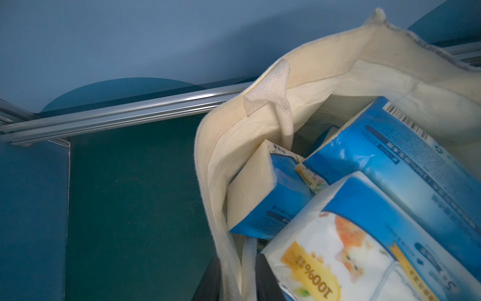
Prompt: How far left or right of the fingertips is the metal rail?
Options: right by 26 centimeters | left by 26 centimeters
Response: left by 26 centimeters

Prompt: How far away does the metal rail sit from the point where this was shot?
Options: 22 centimeters | 36 centimeters
Response: 36 centimeters

